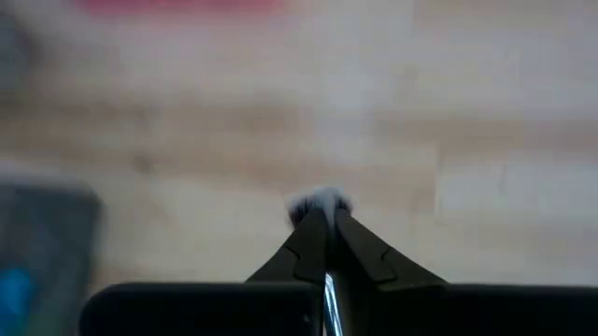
I'd like the distance from the camera to pixel x=545, y=312. In millimetres, please. No need to be exact.
From the viewpoint of this photo, pixel x=545, y=312 is 36 millimeters away.
What depth would a depth sensor at the camera report for pixel x=285, y=111? In millimetres, please. No need to be exact.
In camera coordinates, pixel x=285, y=111 has a depth of 262 millimeters.
Relative to the camera, is pixel x=26, y=139 nearer than pixel x=397, y=148? Answer yes or no.
no
what is distance of pixel x=143, y=161 to the camera
In millimetres, please. No need to be exact.
Looking through the camera, pixel x=143, y=161 is about 286 millimeters away.
Tell me how far into the scene pixel x=519, y=236 sits, measured from the camera. In millimetres, please. No need to be exact.
Judging by eye, pixel x=519, y=236 is 217 millimeters from the camera.
Can you measure pixel x=143, y=161 to pixel x=397, y=148? In millimetres, please. No need to be exact.
The distance of pixel x=143, y=161 from pixel x=397, y=148 is about 229 millimeters.
